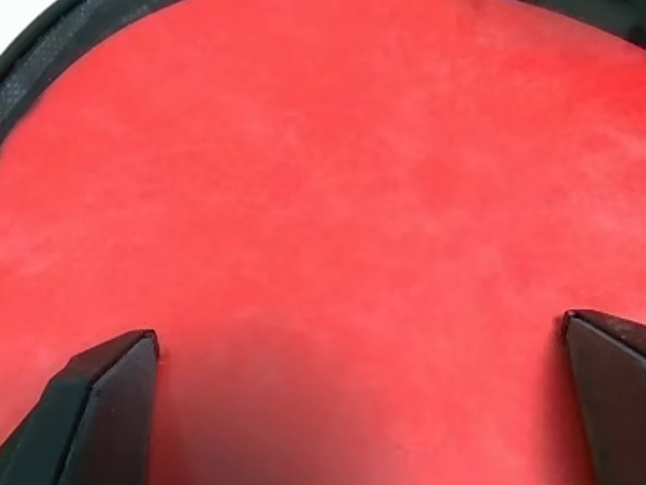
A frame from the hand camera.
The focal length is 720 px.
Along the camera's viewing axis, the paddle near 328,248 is 13 centimeters out.
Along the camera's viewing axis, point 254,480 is 11 centimeters out.
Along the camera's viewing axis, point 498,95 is 14 centimeters out.
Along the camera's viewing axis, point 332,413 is 11 centimeters out.
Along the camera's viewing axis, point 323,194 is 13 centimeters out.
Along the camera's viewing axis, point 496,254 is 13 centimeters out.
